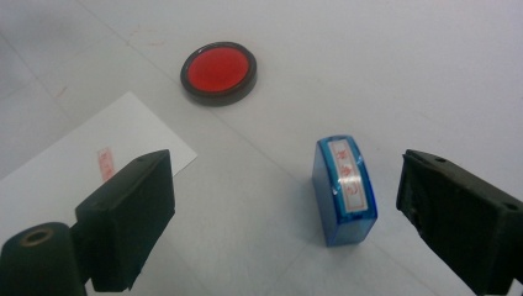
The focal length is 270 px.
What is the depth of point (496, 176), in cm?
18.0
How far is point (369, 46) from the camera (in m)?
0.252
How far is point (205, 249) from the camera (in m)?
0.174
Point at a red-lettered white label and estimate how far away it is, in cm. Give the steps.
Pixel: (349, 176)
Endpoints: (339, 140), (357, 211)
Apparent size = sqrt((357 - 339)^2 + (211 - 140)^2) = 73 px
True size ≈ 3.7 cm
Depth = focal length * true size / apparent size = 270 * 3.7 / 73 = 13.7 cm
